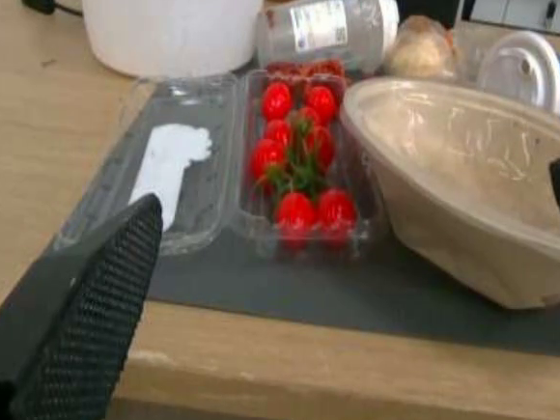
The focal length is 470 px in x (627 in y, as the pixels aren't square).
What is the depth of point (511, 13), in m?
2.911
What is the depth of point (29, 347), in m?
0.069
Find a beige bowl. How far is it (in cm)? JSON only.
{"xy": [460, 154], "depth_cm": 34.4}
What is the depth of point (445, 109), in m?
0.355
